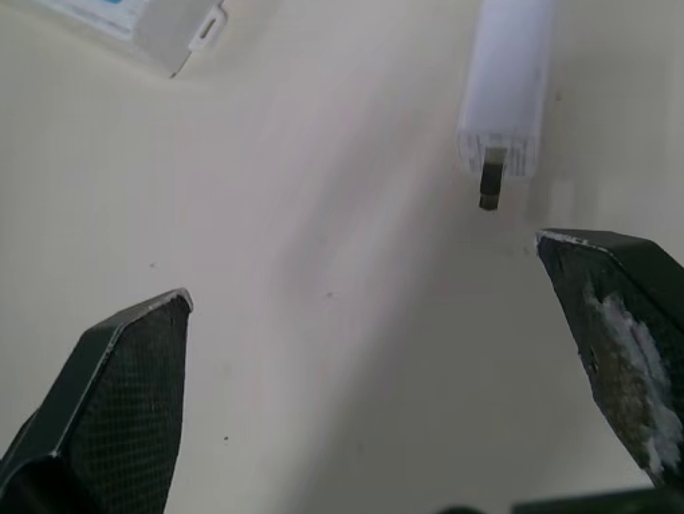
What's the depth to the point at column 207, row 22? 228 millimeters
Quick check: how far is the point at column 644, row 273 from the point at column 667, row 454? 23 millimeters
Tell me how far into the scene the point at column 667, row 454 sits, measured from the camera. 70 millimeters
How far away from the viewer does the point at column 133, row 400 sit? 74 millimeters
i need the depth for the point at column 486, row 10 178 millimeters
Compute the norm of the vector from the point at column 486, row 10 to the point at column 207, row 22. 120 millimeters
